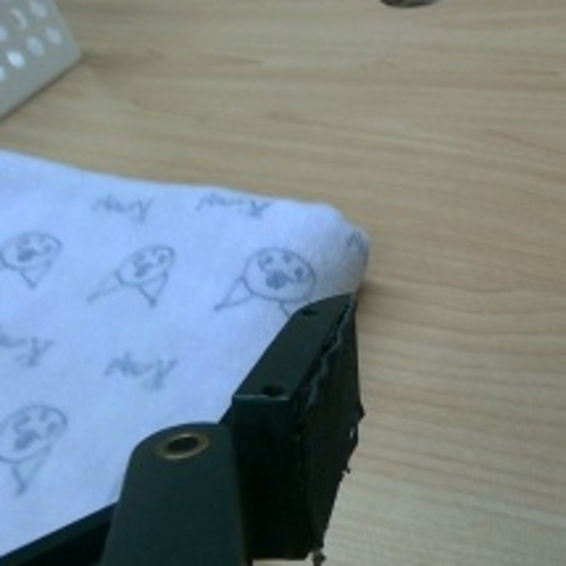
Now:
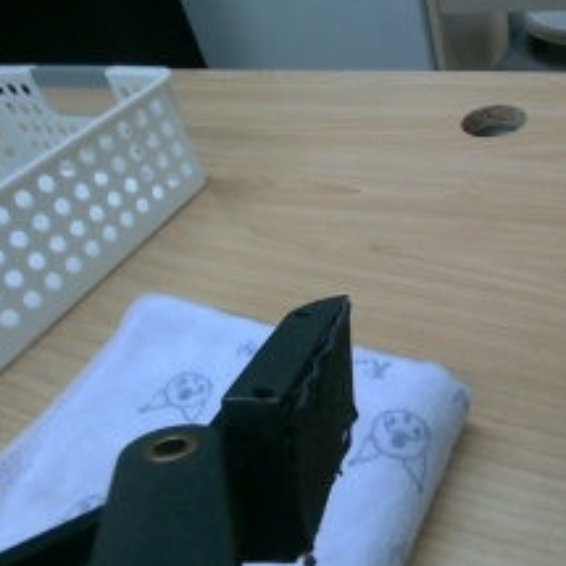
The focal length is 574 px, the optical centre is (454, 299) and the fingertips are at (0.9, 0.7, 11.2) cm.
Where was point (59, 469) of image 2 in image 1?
out of view
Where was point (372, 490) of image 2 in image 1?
[240, 336]
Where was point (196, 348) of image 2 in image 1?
[43, 206]
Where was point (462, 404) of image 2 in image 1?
[357, 249]
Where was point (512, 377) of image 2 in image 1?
[422, 236]
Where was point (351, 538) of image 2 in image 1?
[211, 386]
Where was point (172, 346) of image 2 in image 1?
[12, 204]
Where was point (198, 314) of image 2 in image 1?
[47, 170]
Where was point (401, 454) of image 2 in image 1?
[278, 296]
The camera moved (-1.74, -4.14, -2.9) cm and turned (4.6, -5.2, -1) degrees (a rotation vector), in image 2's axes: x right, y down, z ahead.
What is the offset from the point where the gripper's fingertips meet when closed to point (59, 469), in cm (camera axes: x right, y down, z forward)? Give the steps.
Same point in image 1: out of view, so can't triangulate
Depth by eye ≈ 22.2 cm
Right of the camera ≈ -15.5 cm
Down from the camera ≈ 6.7 cm
From the fingertips = (right, down, depth) - fingertips = (-15.5, 6.7, 22.2) - (0.9, 0.7, 11.2) = (-16.4, 6.0, 11.0) cm
Would the fingertips close on that exact spot? no
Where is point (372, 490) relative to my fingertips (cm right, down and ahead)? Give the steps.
Same point in image 1: (240, 336)
Lens distortion: small
Corrected for the turn = (240, 336) rotated by (-4.6, 5.2, 1) degrees = (295, 378)
Disparity in y = 378 - 490 = -112 px
Pixels from centre = 378 - 299 = 79 px
Depth = (focal length · move down - pixels from centre · move ahead) / disparity = (574 · (-4.14) - 79 · (-2.9)) / (-112) = (-2376.36 - (-229.1)) / (-112) = -2147.26 / (-112) = 19.2 cm
Right of the camera = (x - centre x) · depth / focal length = (372 - 454) · 19.2 / 574 = -2.7 cm
Down from the camera = (y - centre y) · depth / focal length = (490 - 299) · 19.2 / 574 = 6.4 cm
From the fingertips = (right, down, depth) - fingertips = (-2.7, 6.4, 19.2) - (0.9, 0.7, 11.2) = (-3.6, 5.7, 8.0) cm
Would the fingertips close on that exact spot? no
